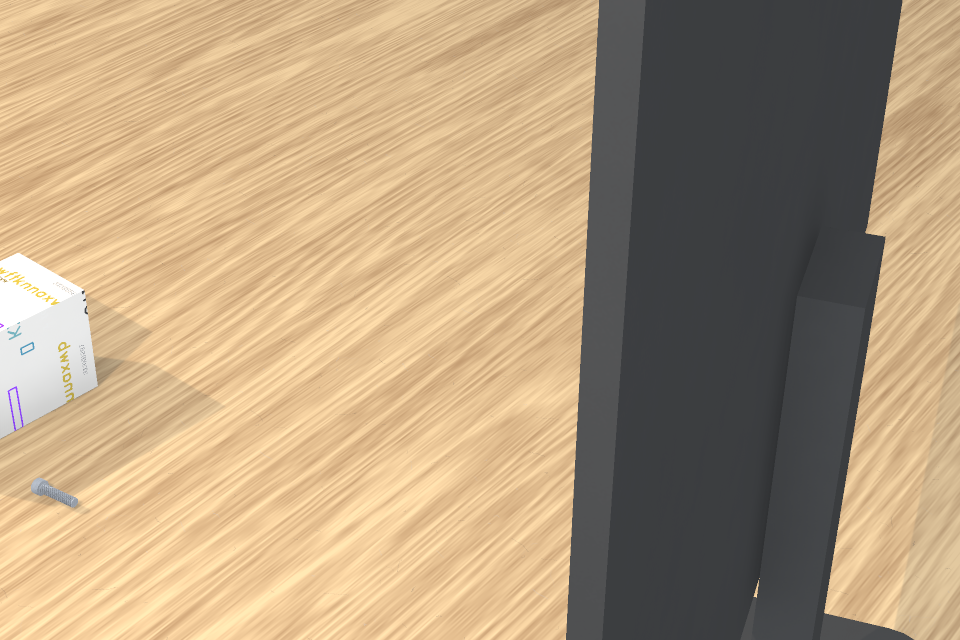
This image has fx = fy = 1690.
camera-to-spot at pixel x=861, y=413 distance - 40.8 inches.
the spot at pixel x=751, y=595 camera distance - 27.4 inches.
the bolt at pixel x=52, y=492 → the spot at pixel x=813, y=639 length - 17.8 inches.
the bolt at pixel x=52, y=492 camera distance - 37.6 inches.
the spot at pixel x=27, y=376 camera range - 39.5 inches.
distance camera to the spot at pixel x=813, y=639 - 28.3 inches.
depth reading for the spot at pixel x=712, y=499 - 19.9 inches.
